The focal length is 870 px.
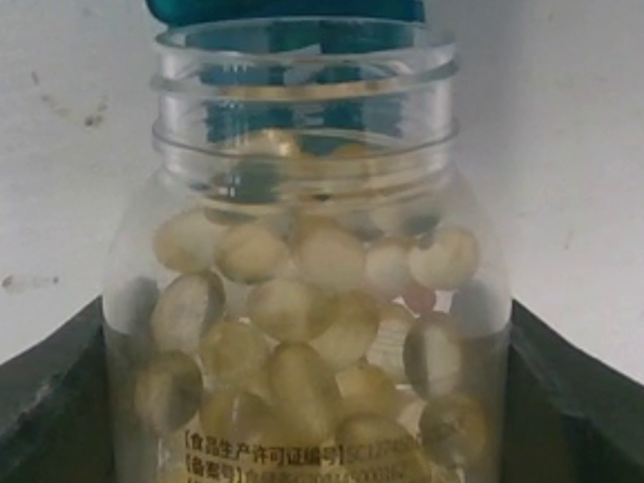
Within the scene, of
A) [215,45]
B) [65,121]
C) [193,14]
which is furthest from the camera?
[65,121]

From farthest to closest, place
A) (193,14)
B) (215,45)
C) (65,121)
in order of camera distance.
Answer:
1. (65,121)
2. (193,14)
3. (215,45)

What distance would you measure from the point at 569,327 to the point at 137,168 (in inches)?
4.38

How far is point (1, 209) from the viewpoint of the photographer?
0.548 feet

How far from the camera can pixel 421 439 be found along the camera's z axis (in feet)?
0.316

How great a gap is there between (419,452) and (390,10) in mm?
66

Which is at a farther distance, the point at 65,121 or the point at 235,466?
the point at 65,121

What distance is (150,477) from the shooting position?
0.334 feet

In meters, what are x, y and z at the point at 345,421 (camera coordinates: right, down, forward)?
(0.002, 0.019, 0.093)

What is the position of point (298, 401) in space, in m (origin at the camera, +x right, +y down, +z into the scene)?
(-0.002, 0.017, 0.093)

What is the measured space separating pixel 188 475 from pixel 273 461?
0.011m

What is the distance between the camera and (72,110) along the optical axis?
156 mm

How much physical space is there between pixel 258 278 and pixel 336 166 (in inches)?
0.57

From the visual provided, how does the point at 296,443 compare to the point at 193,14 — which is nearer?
the point at 296,443

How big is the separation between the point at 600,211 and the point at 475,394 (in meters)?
0.102

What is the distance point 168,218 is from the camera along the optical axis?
3.87 inches

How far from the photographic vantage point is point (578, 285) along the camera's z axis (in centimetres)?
20.3

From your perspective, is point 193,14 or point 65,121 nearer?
point 193,14

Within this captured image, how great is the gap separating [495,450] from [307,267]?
38 mm

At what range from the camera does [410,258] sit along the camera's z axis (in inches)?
3.70

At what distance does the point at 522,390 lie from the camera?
0.102 meters

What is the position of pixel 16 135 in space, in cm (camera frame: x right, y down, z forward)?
(-5.6, -1.9, 15.7)

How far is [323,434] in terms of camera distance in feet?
0.305
